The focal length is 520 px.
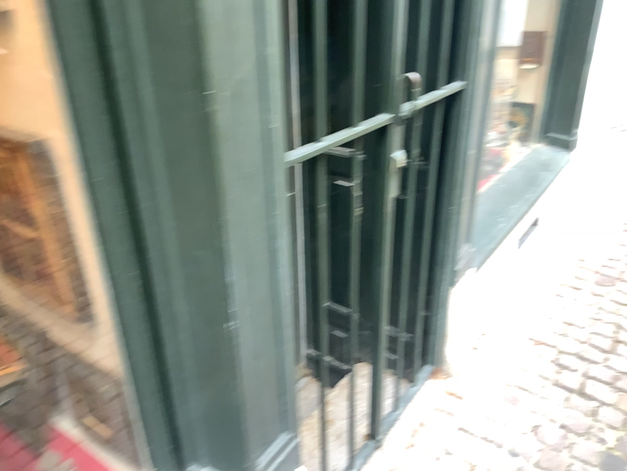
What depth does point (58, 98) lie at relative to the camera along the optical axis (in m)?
0.73

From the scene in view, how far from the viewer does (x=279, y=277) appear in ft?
3.08

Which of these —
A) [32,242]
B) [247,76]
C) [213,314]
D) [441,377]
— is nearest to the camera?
[247,76]

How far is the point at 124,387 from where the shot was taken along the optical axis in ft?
3.25

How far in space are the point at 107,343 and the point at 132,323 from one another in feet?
0.42

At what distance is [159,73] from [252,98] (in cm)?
14

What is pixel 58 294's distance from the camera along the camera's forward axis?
951 millimetres

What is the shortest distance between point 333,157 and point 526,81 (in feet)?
7.76

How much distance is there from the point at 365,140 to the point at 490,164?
1.99 meters

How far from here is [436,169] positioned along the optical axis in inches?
63.4

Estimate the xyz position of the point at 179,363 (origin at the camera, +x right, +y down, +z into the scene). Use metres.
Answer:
(-0.24, 0.23, 0.95)

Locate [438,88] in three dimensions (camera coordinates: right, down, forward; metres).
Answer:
(0.37, -0.41, 1.47)

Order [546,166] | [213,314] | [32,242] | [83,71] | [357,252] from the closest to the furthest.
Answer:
[83,71]
[213,314]
[32,242]
[357,252]
[546,166]

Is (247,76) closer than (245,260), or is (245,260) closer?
(247,76)

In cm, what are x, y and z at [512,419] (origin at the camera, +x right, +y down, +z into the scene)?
(70, 63, 179)

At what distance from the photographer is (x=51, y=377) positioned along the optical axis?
48.6 inches

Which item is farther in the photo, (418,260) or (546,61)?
(546,61)

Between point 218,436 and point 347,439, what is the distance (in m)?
0.74

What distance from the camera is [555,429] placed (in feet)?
5.76

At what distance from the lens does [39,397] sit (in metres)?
1.26

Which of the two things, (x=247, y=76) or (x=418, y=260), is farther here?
(x=418, y=260)

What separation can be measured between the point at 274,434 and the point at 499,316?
1.54m

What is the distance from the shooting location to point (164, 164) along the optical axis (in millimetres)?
778
